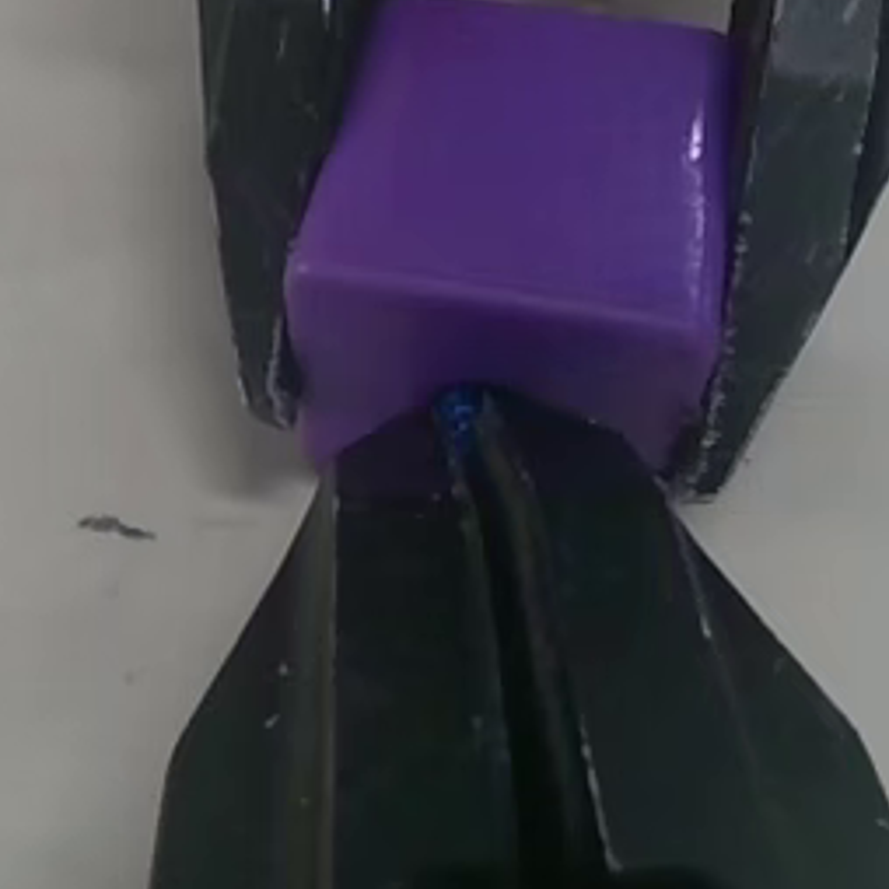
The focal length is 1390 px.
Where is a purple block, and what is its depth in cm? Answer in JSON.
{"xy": [519, 225], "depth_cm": 9.7}
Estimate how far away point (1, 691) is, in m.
0.108
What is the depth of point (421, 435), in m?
0.091
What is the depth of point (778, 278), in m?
0.095
